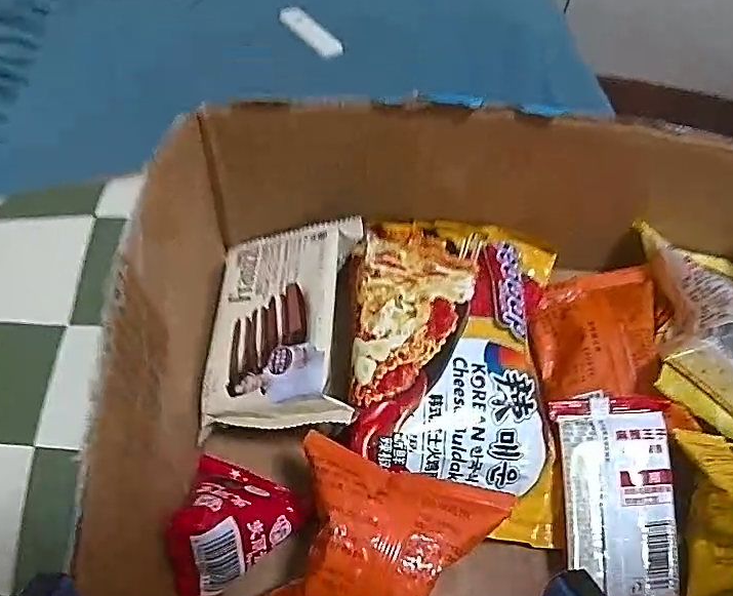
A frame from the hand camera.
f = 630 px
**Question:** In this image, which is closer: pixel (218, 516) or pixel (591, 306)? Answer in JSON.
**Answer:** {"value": "pixel (218, 516)"}

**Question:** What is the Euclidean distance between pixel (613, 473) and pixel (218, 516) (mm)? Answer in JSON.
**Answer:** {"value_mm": 174}

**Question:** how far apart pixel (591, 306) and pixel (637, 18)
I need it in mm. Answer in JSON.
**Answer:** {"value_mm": 1806}

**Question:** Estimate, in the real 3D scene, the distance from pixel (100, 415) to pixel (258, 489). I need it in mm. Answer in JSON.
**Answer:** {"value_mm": 92}

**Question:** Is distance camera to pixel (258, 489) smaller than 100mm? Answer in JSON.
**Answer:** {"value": false}

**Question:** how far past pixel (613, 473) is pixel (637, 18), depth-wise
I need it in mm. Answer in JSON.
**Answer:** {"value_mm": 1447}

